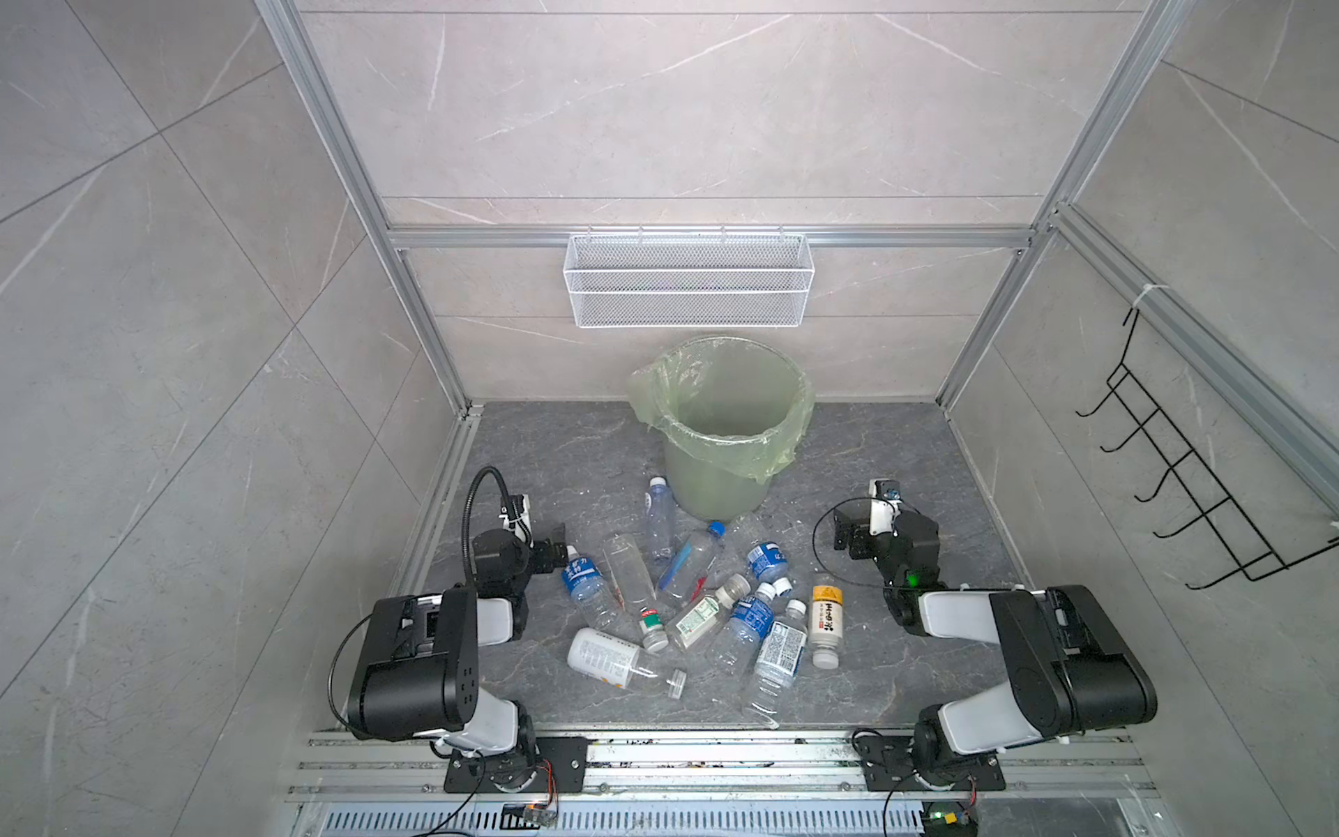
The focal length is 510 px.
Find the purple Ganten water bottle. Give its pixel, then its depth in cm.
(660, 507), 102.8 cm
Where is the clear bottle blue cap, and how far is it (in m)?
(694, 554), 0.957 m
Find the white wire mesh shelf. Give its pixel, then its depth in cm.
(684, 287), 95.3 cm
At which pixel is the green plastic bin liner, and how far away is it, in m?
(738, 401), 1.045 m
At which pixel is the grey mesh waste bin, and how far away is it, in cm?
(710, 489), 87.2 cm
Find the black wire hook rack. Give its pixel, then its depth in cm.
(1146, 416), 73.9 cm
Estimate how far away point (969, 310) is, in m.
1.075
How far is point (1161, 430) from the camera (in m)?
0.731
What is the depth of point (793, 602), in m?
0.871
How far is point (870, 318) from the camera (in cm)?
108.3
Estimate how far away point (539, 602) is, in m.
0.919
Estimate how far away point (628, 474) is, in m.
1.094
